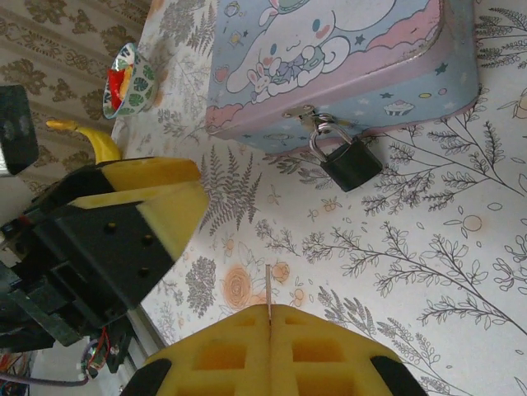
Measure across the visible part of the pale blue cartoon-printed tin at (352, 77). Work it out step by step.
Physical span ≈ 18.2 cm
Edge pixels: (212, 77), (477, 77)
Span in the image = 477 - 212 = 265 px
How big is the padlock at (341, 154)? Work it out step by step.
Physical span ≈ 4.8 cm
Edge pixels: (316, 128), (366, 180)
Span in the image = sqrt((366 - 316)^2 + (180 - 128)^2) = 72 px
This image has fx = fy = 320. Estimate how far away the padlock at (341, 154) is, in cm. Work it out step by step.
Depth = focal length * physical span / span in the image = 320 * 4.8 / 72 = 21.3 cm
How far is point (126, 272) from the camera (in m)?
0.155
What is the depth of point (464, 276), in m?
0.175
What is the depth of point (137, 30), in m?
0.708
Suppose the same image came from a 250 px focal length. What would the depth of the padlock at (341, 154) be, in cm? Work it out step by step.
Depth = focal length * physical span / span in the image = 250 * 4.8 / 72 = 16.7 cm
